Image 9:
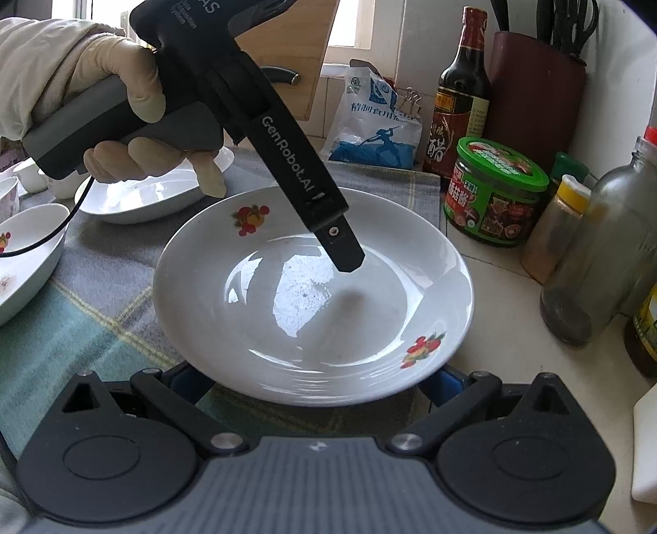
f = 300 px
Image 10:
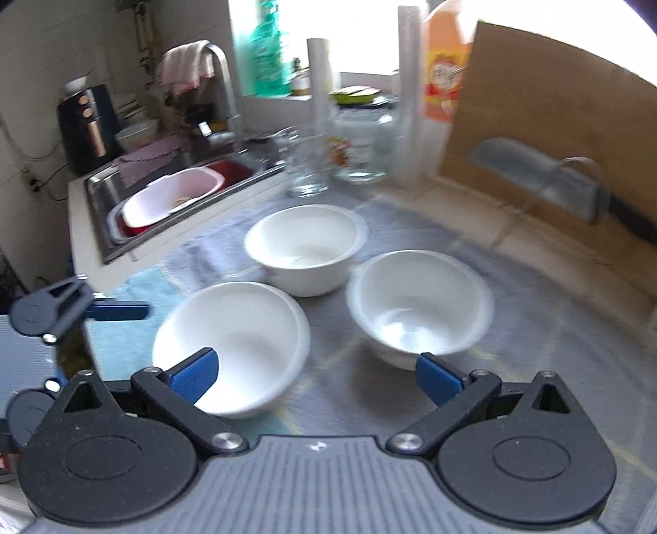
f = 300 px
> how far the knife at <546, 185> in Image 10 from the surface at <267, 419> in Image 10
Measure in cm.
Approx. 38.9 cm.
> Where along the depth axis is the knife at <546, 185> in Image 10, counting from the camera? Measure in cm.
Approx. 27.8 cm.
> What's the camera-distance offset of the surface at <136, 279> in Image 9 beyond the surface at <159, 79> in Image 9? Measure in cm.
Approx. 10.1 cm.
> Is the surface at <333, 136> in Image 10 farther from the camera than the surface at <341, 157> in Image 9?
Yes.
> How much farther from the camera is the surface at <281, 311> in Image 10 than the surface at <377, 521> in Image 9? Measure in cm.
19.9 cm.
